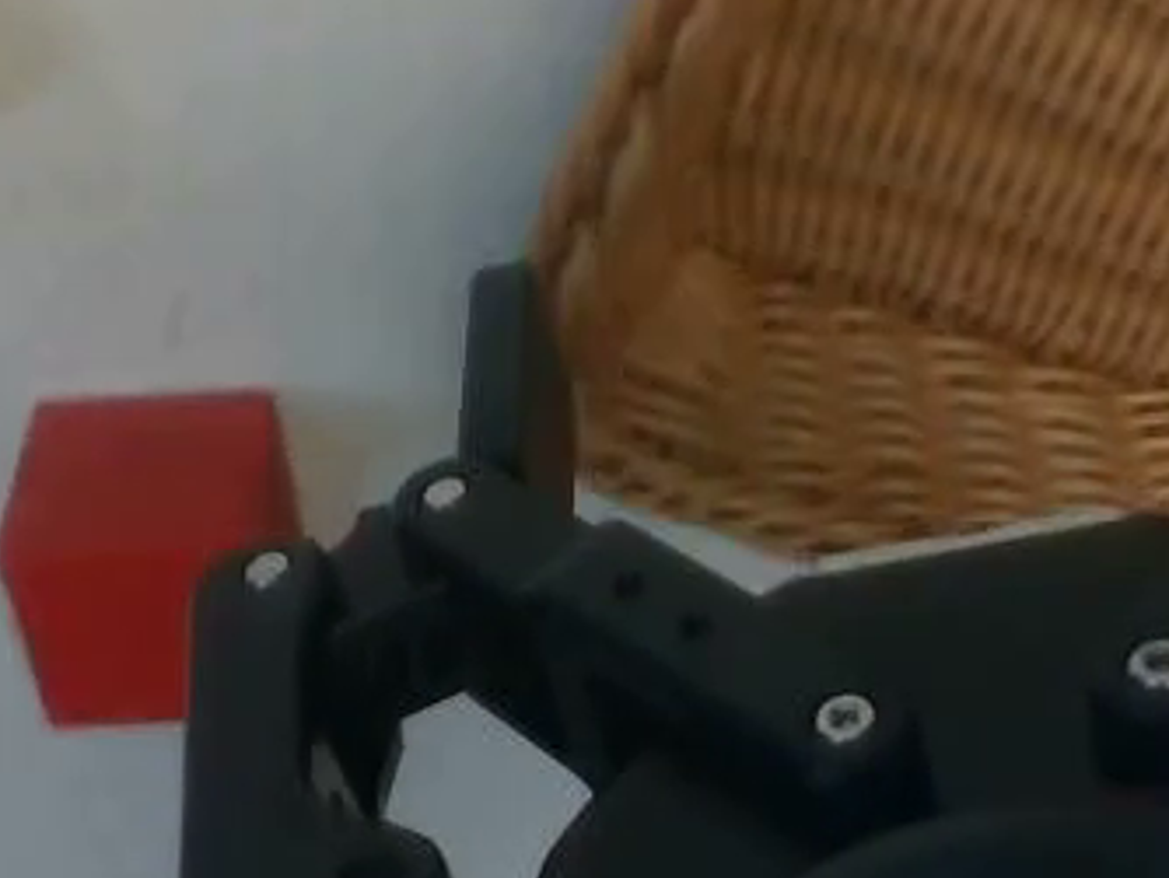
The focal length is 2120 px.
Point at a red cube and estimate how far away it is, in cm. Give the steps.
Pixel: (134, 491)
Opposite edges: (140, 396), (155, 718)
Size in the image = sqrt((155 - 140)**2 + (718 - 396)**2) = 322 px
Physical size ~ 6.6 cm
Distance from the camera = focal length * physical size / size in the image = 2120 * 6.6 / 322 = 43.5 cm
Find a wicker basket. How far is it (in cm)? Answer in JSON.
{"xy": [911, 250], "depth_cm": 40.9}
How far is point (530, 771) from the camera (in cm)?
51.6
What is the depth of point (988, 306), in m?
0.418
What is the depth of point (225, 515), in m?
0.409
